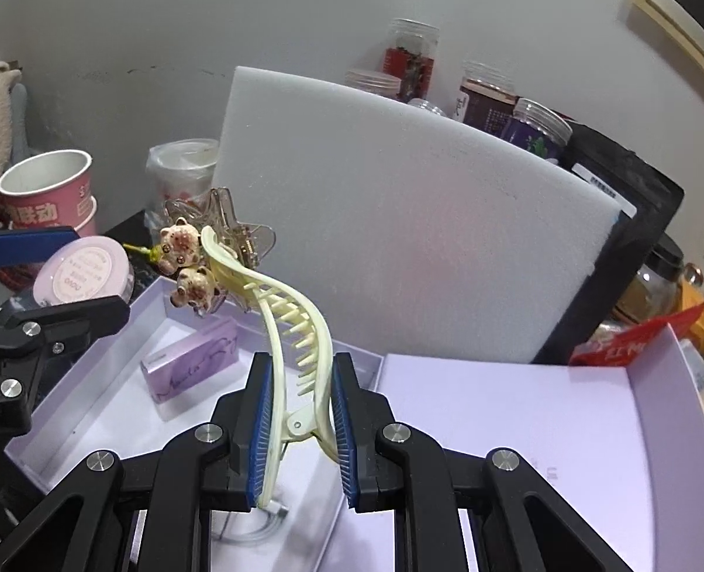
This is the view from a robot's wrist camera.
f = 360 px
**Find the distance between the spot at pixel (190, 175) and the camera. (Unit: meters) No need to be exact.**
about 0.34 m

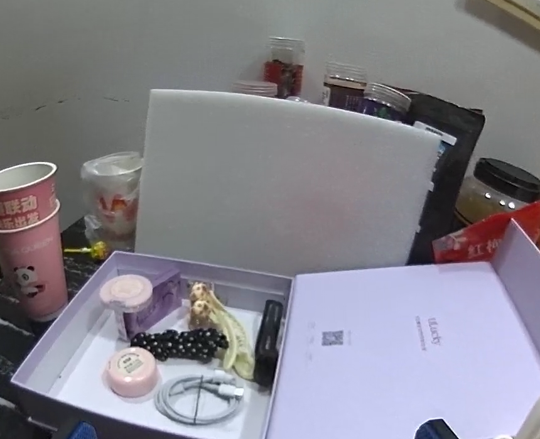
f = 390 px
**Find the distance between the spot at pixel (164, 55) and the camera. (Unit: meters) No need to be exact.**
about 0.62 m

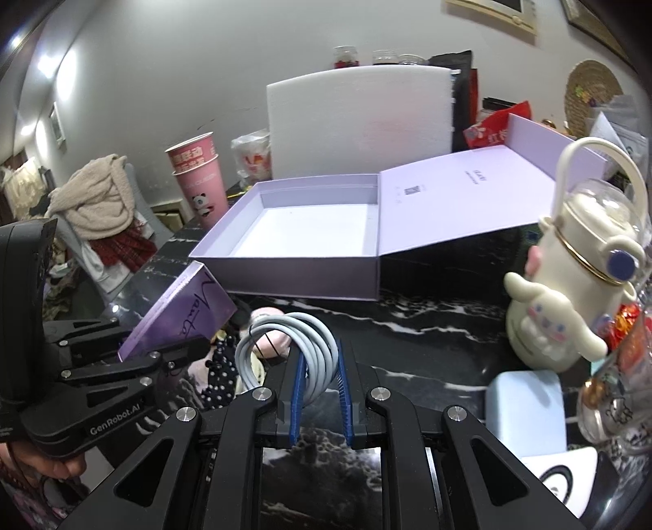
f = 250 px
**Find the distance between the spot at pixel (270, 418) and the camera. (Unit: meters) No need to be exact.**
about 0.07 m

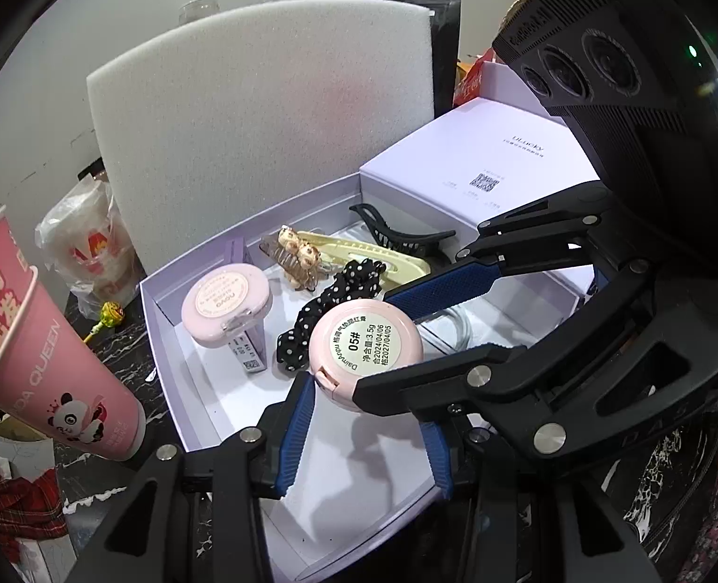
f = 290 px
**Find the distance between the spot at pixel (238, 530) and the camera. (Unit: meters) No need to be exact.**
about 0.04 m

